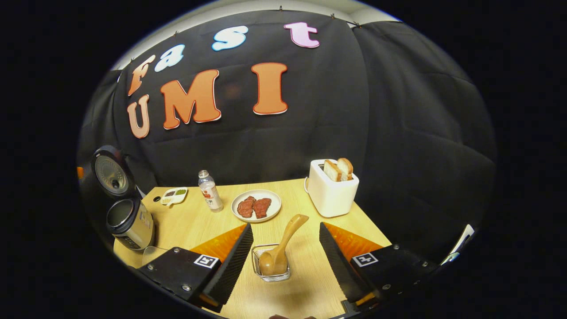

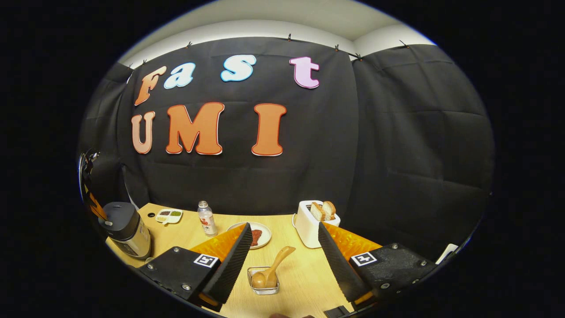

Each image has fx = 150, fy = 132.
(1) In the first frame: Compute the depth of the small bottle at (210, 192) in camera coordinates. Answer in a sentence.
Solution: The camera is 46.7 cm from the small bottle at (210, 192).
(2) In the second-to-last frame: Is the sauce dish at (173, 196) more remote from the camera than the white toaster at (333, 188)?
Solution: yes
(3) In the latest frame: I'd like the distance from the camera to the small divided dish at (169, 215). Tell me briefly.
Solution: Close to 54.1 cm.
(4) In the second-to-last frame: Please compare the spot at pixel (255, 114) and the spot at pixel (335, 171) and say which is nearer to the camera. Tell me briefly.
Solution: The spot at pixel (335, 171), I think.
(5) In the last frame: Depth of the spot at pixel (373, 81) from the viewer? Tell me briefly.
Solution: About 62.2 cm.
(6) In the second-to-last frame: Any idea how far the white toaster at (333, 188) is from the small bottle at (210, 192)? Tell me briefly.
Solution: 43.1 cm or so.
